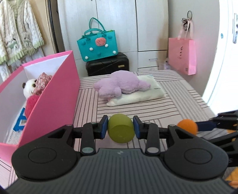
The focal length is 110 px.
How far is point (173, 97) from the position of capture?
0.260 m

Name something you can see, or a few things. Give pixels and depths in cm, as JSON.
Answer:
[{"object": "black suitcase", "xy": [108, 64], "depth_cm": 83.8}, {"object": "striped bed", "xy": [171, 104], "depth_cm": 24.1}]

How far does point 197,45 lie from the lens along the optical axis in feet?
1.950

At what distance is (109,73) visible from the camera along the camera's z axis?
878mm

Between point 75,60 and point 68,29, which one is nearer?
point 68,29

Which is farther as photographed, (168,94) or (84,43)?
(84,43)

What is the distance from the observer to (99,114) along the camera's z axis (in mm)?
231

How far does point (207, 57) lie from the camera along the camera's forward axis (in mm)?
523

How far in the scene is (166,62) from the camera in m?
1.042

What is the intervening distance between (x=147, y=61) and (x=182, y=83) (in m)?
0.865

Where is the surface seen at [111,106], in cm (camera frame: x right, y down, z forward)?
(-1.9, 3.2, 24.8)

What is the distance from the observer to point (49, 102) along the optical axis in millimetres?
129

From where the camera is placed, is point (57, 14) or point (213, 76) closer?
point (213, 76)

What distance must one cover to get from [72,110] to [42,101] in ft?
0.380

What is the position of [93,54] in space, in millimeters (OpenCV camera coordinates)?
(-204, -291, 819)

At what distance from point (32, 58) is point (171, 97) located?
125.7 cm

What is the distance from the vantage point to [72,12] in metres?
0.717

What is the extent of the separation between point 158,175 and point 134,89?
0.696ft
